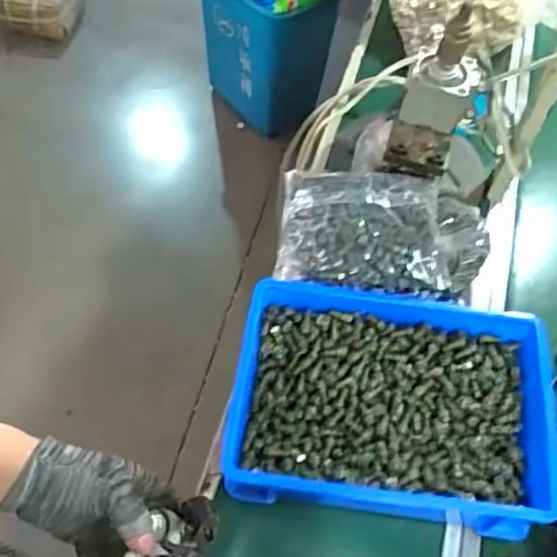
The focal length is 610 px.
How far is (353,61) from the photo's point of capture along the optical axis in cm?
117.1

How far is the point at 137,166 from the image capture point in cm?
210.7

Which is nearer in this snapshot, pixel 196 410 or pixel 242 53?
pixel 196 410

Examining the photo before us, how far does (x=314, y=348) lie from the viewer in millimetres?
736

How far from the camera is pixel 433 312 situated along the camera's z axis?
0.747 m

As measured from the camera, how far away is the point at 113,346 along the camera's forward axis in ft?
5.615

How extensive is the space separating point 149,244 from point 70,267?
25.6 cm

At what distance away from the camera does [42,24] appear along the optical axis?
2.238 metres

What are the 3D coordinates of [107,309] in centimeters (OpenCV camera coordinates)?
(-50.8, 9.4, 178.6)

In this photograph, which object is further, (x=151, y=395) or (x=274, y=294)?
(x=151, y=395)

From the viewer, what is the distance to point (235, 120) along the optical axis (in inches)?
80.96

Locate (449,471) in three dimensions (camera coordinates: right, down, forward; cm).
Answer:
(19.1, 21.7, 67.0)

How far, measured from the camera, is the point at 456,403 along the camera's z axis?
0.712 meters

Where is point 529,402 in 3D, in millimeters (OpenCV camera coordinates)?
(295, 146, 708)

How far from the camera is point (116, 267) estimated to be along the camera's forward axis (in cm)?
188.4

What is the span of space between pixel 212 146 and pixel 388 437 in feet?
5.263

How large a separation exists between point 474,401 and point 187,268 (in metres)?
1.302

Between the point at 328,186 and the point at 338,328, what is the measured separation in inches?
7.39

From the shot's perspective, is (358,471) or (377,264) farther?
(377,264)

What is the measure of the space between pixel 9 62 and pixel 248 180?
3.405ft

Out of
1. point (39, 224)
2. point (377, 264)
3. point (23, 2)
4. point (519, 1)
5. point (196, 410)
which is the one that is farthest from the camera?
point (23, 2)

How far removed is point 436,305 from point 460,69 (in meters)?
0.304

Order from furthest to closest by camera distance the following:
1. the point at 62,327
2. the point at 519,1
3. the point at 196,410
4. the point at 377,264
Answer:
the point at 62,327
the point at 196,410
the point at 519,1
the point at 377,264
